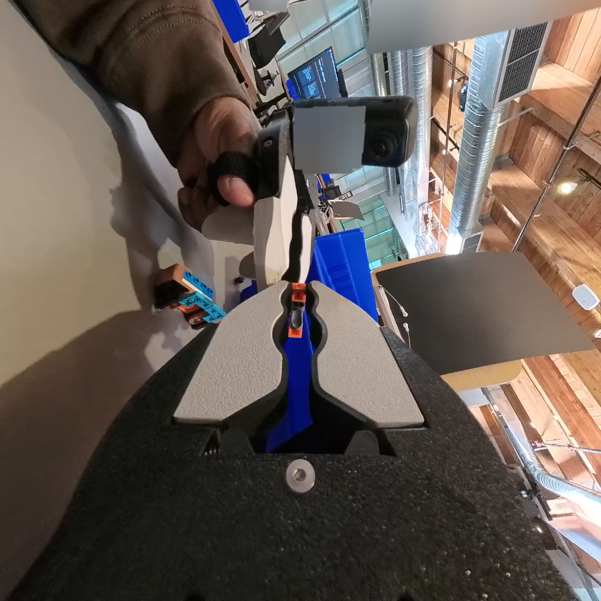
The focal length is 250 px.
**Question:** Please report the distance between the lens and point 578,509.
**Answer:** 4190 mm

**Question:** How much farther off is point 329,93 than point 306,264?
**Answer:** 4786 mm

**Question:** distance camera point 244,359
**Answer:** 81 mm

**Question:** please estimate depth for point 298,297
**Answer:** 131 mm

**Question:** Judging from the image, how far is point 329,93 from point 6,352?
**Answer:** 6420 mm

